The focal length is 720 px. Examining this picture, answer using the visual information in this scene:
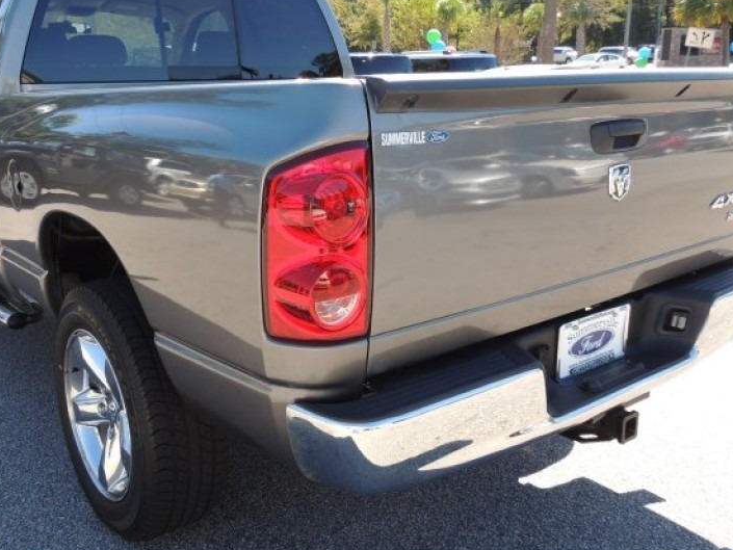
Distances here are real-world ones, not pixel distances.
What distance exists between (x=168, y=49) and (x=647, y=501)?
283cm

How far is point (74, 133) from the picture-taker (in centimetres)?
232

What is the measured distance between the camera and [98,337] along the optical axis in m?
2.31

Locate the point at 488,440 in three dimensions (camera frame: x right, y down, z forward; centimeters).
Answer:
(32, 44, 194)

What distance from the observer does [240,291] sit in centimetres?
177

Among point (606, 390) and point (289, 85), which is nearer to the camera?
point (289, 85)

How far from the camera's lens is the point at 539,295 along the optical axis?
2.16m

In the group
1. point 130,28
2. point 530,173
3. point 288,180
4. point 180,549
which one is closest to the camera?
point 288,180

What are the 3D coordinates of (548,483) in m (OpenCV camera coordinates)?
(0.71, 0.82, 2.90)

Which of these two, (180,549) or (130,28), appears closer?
(180,549)

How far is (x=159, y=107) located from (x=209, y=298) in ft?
1.96

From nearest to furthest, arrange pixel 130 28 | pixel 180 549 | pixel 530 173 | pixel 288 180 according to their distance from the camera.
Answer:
pixel 288 180
pixel 530 173
pixel 180 549
pixel 130 28

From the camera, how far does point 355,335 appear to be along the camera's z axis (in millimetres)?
1775

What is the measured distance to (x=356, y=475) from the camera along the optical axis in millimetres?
1744

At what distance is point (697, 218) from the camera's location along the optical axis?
2.62 metres

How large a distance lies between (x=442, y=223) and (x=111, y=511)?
4.98 ft

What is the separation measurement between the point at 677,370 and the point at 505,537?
0.81 metres

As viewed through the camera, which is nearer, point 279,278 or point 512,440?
point 279,278

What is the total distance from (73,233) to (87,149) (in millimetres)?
568

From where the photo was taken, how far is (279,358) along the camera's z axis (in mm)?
1744

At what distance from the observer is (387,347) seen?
1.85 metres

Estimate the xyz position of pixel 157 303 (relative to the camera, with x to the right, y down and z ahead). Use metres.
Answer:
(-0.62, 0.08, 2.08)

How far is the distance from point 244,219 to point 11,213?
1628 mm
